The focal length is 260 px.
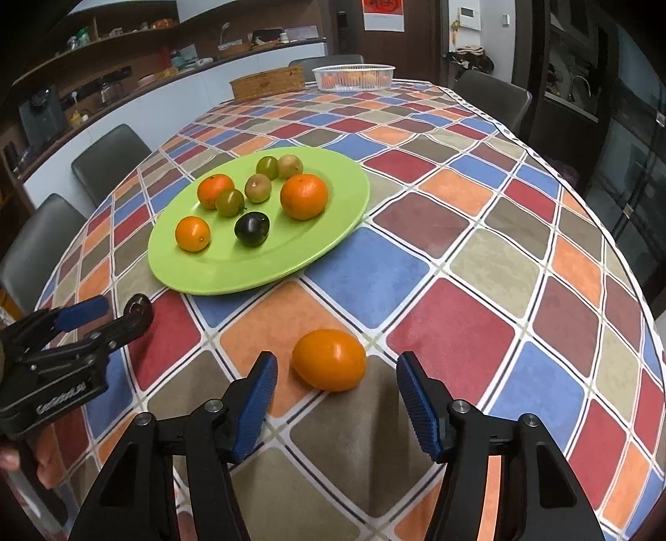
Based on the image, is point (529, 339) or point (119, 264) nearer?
point (529, 339)

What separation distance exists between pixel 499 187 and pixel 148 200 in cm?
48.5

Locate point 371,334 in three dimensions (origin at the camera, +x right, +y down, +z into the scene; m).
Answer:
(0.020, 0.028, 0.150)

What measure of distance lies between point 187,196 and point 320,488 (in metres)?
0.300

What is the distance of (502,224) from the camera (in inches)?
7.91

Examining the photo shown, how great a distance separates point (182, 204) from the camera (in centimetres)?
23.7

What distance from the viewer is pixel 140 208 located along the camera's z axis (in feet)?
0.967

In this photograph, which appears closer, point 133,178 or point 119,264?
point 119,264

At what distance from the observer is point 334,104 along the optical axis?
48.4 centimetres

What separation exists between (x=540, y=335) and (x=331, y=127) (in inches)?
16.17

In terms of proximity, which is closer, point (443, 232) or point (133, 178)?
point (443, 232)

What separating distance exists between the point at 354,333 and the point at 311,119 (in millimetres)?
442

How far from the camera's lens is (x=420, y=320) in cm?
15.2

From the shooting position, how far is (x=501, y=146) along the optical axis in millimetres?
322

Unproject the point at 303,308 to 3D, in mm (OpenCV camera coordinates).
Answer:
(-22, 14, 164)

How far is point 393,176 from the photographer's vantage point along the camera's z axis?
0.255 metres

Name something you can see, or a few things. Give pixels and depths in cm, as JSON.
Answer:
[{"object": "green plate", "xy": [196, 275], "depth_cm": 17.0}, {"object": "loose orange", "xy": [329, 360], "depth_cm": 11.7}]

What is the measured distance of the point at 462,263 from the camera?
0.580 ft
